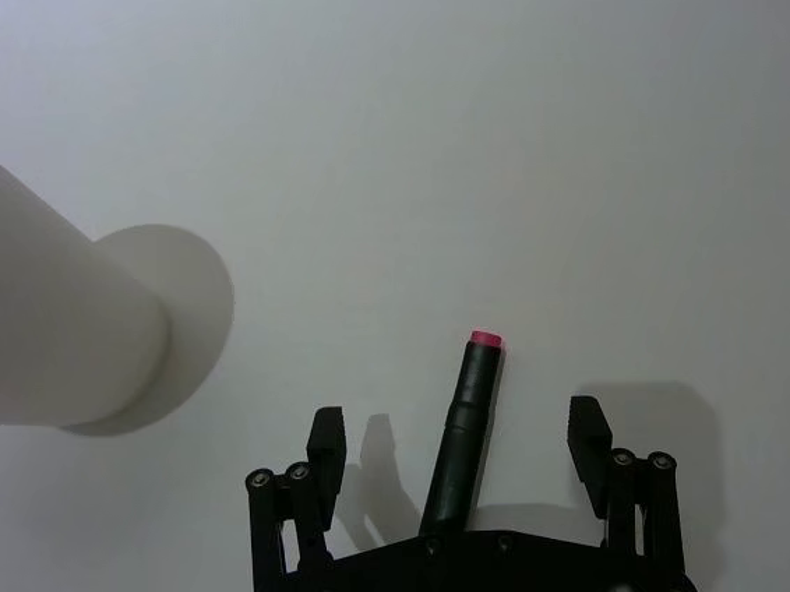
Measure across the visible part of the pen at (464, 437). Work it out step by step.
True size ≈ 1.8 cm
Endpoints: (444, 432), (489, 443)
Size in the image = √((489 - 444)² + (443 - 432)²) = 46 px
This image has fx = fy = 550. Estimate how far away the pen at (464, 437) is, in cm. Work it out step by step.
Distance from the camera = focal length · true size / size in the image = 550 · 1.8 / 46 = 21.5 cm
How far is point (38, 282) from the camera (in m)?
0.158
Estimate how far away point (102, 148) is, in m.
0.286
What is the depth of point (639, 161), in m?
0.259
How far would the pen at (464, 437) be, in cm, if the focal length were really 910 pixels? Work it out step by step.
Distance from the camera = focal length · true size / size in the image = 910 · 1.8 / 46 = 35.6 cm
